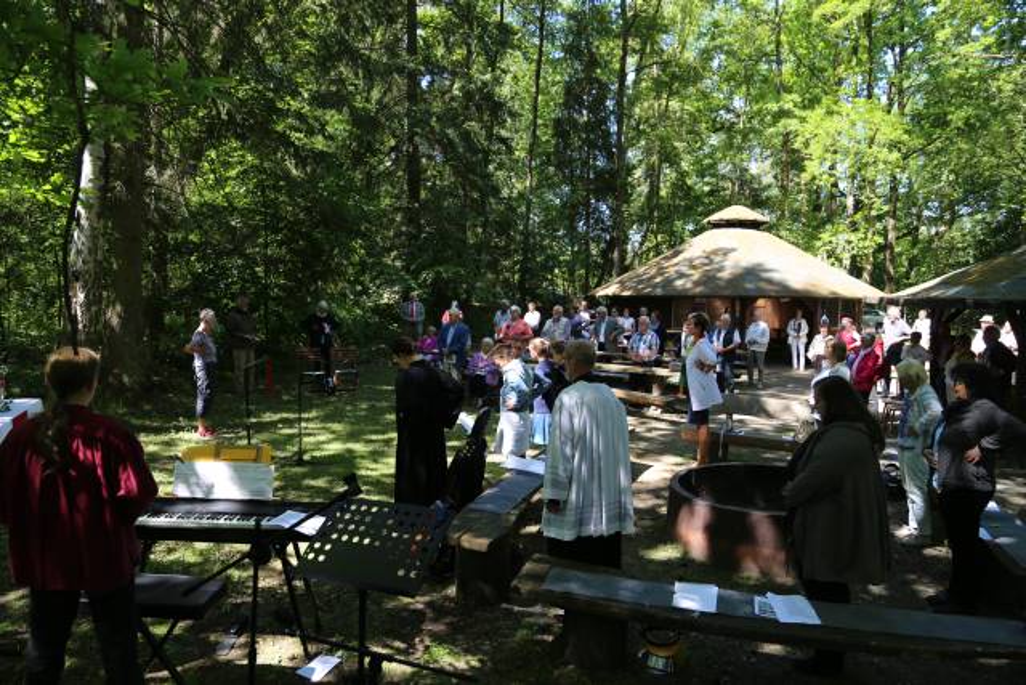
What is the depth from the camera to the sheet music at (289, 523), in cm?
401.6
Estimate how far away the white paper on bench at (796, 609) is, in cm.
374.6
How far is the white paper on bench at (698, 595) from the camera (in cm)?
384.8
